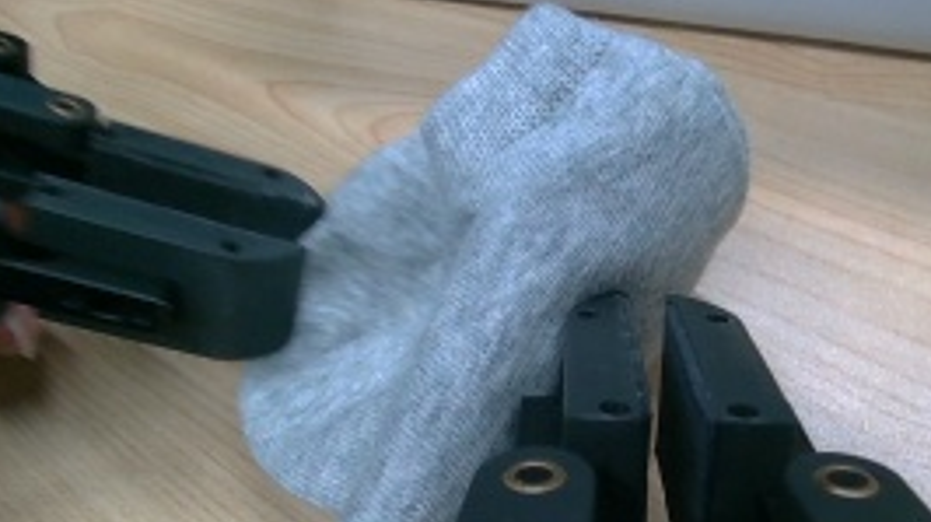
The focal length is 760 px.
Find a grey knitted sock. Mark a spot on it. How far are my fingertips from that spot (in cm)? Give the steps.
Where the fingertips would meet: at (642, 391), depth: about 11.2 cm
Grey knitted sock: at (554, 197), depth: about 8.9 cm
Ahead = object depth - fingertip depth = 8.9 - 11.2 = -2.3 cm
Right of the fingertips: about -1.2 cm
Down from the fingertips: about -2.4 cm
Straight-line distance = sqrt(ahead^2 + right^2 + down^2) = sqrt((-2.3)^2 + (-1.2)^2 + (-2.4)^2) = 3.5 cm
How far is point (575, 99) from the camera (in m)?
0.093
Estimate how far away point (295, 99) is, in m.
0.210
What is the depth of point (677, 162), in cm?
9.3
